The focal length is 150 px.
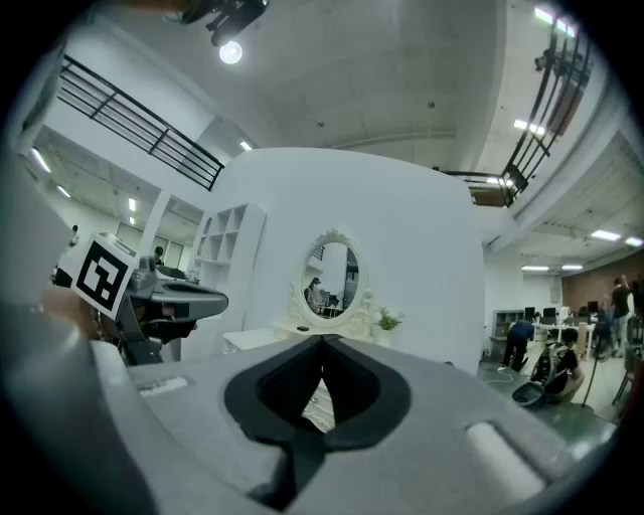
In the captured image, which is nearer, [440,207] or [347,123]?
[440,207]

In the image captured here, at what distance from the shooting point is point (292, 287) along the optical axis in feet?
3.89

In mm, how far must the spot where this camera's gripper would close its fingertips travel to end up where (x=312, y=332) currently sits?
997

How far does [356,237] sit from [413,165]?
2.750 feet

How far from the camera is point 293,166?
5.718 feet

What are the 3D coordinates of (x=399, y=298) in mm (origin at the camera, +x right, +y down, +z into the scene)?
(488, 259, 884)

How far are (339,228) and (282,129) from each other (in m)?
5.04

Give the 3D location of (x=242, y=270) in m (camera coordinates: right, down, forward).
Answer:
(-0.794, 0.124, 1.385)

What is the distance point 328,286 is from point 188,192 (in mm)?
3466

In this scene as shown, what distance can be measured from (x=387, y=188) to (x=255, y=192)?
67.88 inches

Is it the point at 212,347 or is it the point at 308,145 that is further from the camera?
the point at 308,145

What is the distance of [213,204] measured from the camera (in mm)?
2548

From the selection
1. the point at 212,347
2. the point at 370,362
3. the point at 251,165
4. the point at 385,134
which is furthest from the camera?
the point at 385,134

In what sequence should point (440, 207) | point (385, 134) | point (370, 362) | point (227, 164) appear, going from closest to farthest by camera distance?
point (370, 362) → point (440, 207) → point (227, 164) → point (385, 134)

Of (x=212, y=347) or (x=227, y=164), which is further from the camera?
(x=227, y=164)

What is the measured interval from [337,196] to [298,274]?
0.77 meters

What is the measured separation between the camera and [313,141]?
431.4 centimetres

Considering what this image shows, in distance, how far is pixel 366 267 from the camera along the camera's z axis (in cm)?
99.9

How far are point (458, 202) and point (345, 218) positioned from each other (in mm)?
885

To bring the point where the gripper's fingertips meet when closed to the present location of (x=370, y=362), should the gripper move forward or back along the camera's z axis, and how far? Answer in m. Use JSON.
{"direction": "back", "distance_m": 0.040}

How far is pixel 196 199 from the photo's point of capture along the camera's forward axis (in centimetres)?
255.6

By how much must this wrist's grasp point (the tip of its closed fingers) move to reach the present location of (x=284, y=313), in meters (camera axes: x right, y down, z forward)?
(-0.298, 0.390, 1.034)

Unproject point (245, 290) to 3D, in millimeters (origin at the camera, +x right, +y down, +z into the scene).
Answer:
(-782, 329, 1410)

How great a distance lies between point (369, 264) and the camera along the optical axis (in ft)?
3.37

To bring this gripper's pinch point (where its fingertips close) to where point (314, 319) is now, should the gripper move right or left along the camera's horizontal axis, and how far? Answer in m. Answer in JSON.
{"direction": "left", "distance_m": 0.053}

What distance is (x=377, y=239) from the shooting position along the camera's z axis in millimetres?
1050

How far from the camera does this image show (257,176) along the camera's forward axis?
2068 mm
